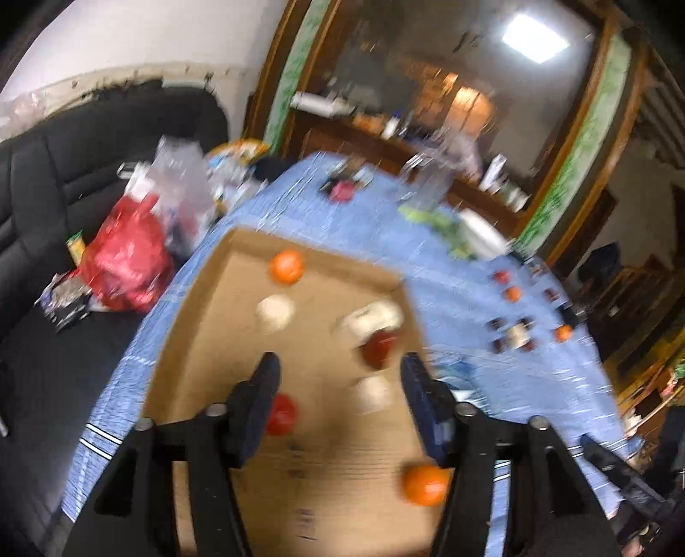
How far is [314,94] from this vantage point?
107.9cm

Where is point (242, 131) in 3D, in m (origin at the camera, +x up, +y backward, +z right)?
(0.977, -1.345, -0.613)

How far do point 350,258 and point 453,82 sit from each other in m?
1.22

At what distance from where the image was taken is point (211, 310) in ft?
0.69

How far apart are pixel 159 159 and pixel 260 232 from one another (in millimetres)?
496

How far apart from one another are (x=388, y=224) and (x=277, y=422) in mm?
404

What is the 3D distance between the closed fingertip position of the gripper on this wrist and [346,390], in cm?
9.1

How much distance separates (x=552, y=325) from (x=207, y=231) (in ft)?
3.08

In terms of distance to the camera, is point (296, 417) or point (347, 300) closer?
point (296, 417)

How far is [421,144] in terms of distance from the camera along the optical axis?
1.06m

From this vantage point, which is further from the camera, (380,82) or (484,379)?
(380,82)

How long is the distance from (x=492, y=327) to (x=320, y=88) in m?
1.35

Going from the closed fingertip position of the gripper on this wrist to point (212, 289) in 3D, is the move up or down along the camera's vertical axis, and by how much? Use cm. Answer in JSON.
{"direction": "up", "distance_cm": 3.4}

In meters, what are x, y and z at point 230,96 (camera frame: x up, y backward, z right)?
(1.107, -1.114, -0.638)

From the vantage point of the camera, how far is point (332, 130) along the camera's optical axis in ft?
3.45

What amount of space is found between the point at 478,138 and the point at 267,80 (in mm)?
1116

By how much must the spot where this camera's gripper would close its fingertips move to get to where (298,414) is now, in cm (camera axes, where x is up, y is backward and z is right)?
(-5.7, -4.4, -3.1)

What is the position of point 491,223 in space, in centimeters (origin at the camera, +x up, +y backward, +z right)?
(29.6, -103.5, 68.3)

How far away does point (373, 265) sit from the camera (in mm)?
297

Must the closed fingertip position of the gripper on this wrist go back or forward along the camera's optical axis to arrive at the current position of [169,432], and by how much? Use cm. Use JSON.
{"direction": "back", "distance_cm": 6.5}

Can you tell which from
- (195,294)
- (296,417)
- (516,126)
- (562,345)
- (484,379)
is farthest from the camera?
(516,126)

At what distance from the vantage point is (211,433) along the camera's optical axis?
0.06 meters

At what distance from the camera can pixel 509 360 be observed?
12.73 inches

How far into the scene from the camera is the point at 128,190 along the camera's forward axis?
61.3 cm

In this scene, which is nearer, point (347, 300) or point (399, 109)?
point (347, 300)

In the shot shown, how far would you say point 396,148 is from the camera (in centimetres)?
98.6

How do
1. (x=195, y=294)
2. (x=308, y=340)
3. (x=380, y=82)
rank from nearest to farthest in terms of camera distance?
1. (x=195, y=294)
2. (x=308, y=340)
3. (x=380, y=82)
